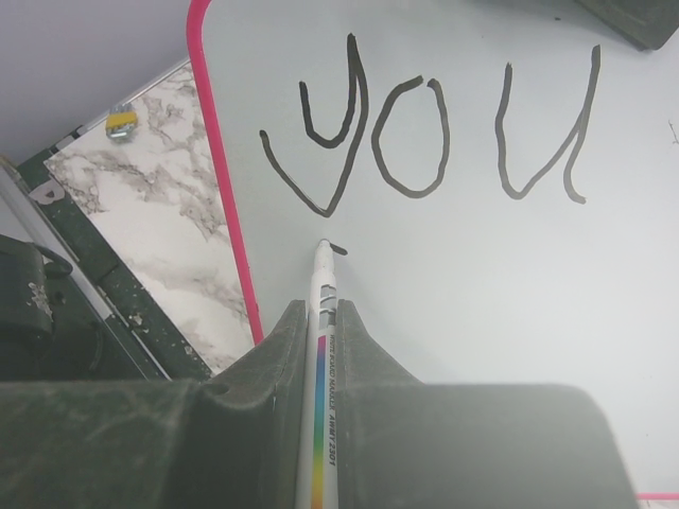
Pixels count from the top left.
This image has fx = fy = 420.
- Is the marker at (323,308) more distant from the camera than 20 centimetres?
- nope
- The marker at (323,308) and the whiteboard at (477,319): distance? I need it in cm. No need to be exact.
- From the marker at (323,308) to the whiteboard at (477,319) it is 10 centimetres.
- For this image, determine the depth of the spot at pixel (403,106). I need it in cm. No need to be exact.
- The depth of the spot at pixel (403,106) is 16 centimetres.
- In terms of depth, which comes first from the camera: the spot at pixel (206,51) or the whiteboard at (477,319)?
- Comparing how far the spot at pixel (206,51) and the whiteboard at (477,319) are from the camera, the nearer is the spot at pixel (206,51).
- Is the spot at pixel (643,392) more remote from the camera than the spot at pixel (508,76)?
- yep
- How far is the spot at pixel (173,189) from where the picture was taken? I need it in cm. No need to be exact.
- In this image, the depth of the spot at pixel (173,189) is roughly 42 centimetres.
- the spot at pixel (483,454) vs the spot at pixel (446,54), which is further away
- Of the two, the spot at pixel (483,454) and the spot at pixel (446,54), the farther is the spot at pixel (446,54).
